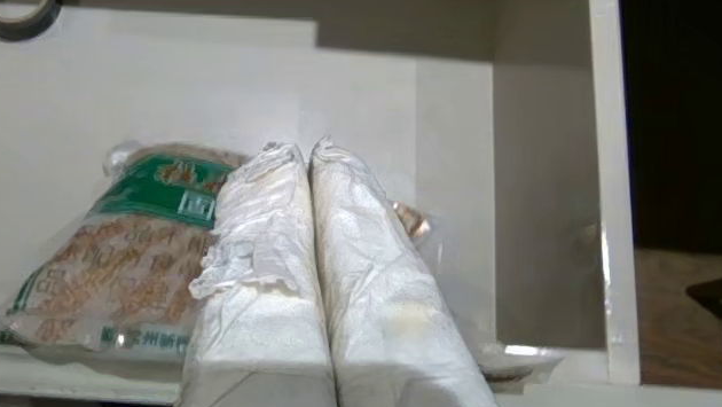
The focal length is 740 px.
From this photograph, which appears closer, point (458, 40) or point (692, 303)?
point (458, 40)

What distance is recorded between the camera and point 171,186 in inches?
14.75

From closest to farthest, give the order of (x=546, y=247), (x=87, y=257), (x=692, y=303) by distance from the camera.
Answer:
(x=87, y=257) < (x=546, y=247) < (x=692, y=303)

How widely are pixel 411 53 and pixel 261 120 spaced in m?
0.12

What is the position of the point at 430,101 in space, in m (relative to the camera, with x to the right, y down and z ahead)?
(0.046, -0.072, 0.537)

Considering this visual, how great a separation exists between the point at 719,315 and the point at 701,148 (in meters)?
0.21

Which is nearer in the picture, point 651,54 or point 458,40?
point 458,40

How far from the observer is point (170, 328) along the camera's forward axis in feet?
0.95

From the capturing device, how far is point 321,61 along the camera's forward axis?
529mm

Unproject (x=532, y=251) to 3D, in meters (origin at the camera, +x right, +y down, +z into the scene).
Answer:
(0.099, 0.029, 0.461)

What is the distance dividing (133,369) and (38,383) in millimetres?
37

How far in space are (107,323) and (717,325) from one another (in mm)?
876

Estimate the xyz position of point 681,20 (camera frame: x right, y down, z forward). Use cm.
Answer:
(41.7, -24.3, 106.4)

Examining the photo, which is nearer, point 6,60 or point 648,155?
point 6,60

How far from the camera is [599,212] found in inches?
15.24

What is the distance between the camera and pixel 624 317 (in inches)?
15.06

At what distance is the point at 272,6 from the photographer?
0.53m

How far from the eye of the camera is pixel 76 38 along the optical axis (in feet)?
1.65

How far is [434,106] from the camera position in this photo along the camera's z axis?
0.54 m

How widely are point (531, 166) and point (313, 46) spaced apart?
0.17 m

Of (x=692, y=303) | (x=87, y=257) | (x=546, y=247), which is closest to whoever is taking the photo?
(x=87, y=257)

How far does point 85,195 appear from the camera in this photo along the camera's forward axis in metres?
0.48

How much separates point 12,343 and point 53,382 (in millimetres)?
34
